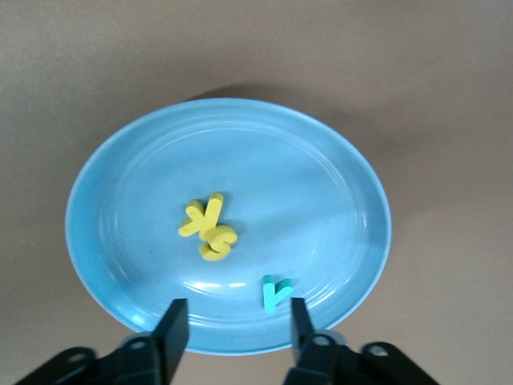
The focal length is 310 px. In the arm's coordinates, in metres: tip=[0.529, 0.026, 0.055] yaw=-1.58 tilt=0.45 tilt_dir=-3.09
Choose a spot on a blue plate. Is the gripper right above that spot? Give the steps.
Blue plate: at (307, 210)
Going straight down, the gripper lands at: (241, 245)
Gap right in the image ≈ 0.044 m
Gap up in the image ≈ 0.026 m
Image right, in the arm's axes = (cos(yaw), sin(yaw)) = (cos(-1.58), sin(-1.58)) = (-0.009, -1.000)
Image up, in the arm's axes = (-sin(yaw), cos(yaw)) = (1.000, -0.009)
Move = gap right · image right + gap up · image up = 0.044 · (-0.009, -1.000) + 0.026 · (1.000, -0.009) = (0.026, -0.044) m
New position = tip + move = (0.529, 0.026) + (0.026, -0.044) = (0.555, -0.018) m
Length of the move = √(0.026² + (-0.044)²) = 0.051 m
Lined up (within 0.02 m)? 0.051 ≥ 0.02, so no
